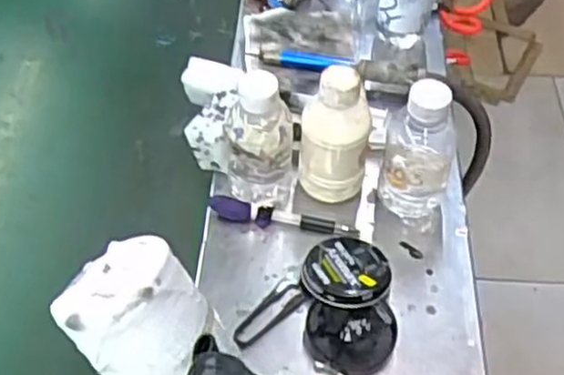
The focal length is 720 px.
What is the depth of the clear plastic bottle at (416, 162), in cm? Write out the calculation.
Edges: (429, 77), (408, 222)
Actual span across the view ≈ 12.2 cm
Span in the image = √((429 − 408)² + (222 − 77)²) = 147 px
Depth = focal length × actual span / span in the image = 720 × 12.2 / 147 = 59.8 cm
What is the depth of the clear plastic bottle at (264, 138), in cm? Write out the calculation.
Edges: (259, 69), (261, 205)
Actual span across the view ≈ 11.5 cm
Span in the image = √((261 − 259)² + (205 − 69)²) = 136 px
Depth = focal length × actual span / span in the image = 720 × 11.5 / 136 = 60.9 cm
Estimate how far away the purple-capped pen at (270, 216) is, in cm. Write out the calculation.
Edges: (209, 201), (359, 236)
Actual span across the view ≈ 13.4 cm
Span in the image = √((359 − 209)² + (236 − 201)²) = 154 px
Depth = focal length × actual span / span in the image = 720 × 13.4 / 154 = 62.6 cm
